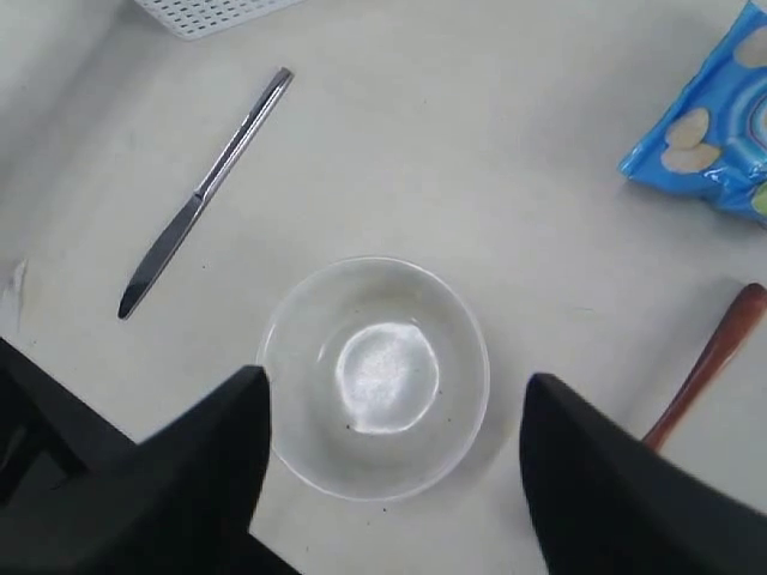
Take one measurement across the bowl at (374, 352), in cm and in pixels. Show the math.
Real size ≈ 12.5 cm
Edge pixels: (355, 259), (396, 497)
Apparent size = √((396 - 355)² + (497 - 259)²) = 242 px
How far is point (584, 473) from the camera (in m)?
0.088
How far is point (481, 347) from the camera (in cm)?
29.9
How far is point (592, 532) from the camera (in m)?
0.084
